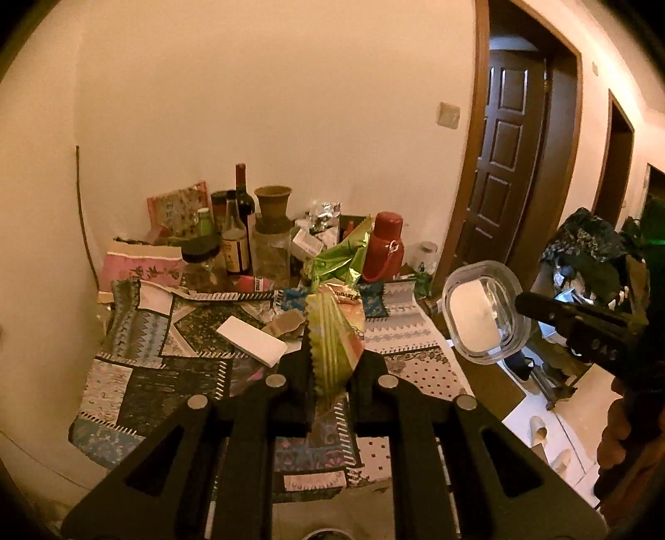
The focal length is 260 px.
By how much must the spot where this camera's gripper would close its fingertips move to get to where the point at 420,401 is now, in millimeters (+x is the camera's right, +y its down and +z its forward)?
(29, 8, -60)

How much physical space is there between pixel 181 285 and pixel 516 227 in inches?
69.58

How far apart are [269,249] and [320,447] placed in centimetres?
41.1

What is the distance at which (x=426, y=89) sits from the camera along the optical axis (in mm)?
647

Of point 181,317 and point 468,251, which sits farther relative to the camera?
point 468,251

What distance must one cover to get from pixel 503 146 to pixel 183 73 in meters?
1.753

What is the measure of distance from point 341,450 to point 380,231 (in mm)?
439

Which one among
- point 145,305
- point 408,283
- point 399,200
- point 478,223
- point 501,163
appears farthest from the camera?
point 478,223

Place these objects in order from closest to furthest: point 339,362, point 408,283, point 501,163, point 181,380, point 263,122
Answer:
point 339,362 < point 181,380 < point 408,283 < point 263,122 < point 501,163

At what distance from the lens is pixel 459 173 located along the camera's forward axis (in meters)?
0.829

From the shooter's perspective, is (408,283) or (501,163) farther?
(501,163)

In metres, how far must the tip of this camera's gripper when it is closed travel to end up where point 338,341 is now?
0.037

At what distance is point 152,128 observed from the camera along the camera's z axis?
0.564 m

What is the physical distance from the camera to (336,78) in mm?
605

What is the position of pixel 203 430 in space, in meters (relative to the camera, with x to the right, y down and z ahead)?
(-0.037, 0.047, 0.056)

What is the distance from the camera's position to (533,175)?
1113 millimetres

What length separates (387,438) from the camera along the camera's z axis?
1.037ft

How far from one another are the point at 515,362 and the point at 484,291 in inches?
58.13

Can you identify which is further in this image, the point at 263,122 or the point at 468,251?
the point at 468,251

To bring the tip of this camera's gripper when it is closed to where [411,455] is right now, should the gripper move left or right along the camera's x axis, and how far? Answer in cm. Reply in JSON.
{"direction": "right", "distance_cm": 2.1}

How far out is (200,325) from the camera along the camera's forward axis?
479 millimetres

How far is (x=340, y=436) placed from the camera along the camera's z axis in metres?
0.320

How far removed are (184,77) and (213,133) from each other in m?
0.224

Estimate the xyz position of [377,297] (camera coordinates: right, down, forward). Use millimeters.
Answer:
(108, 70, 597)

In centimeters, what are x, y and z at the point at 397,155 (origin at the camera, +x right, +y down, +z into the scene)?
(21.6, -37.3, 76.8)

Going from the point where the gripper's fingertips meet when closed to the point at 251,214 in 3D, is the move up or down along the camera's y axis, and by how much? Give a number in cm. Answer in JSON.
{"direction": "up", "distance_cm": 17.2}

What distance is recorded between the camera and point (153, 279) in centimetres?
50.9
